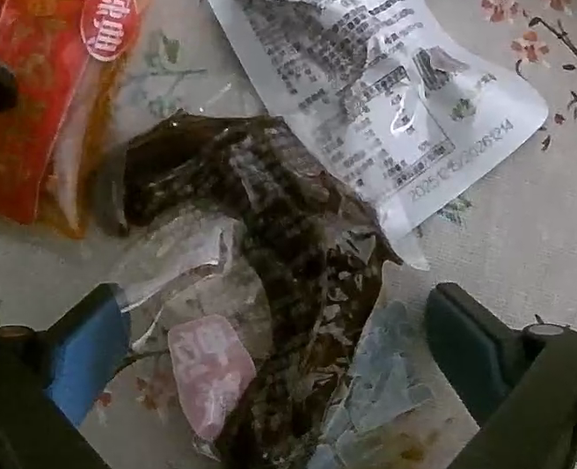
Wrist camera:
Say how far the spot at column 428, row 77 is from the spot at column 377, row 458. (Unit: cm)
9.7 cm.
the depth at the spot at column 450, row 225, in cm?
16.4 cm.
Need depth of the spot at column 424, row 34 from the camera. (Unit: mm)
172 mm.
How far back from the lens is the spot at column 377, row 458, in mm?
154 mm.
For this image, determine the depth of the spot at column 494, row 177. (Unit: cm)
16.6 cm.
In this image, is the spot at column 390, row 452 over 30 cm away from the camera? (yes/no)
No.
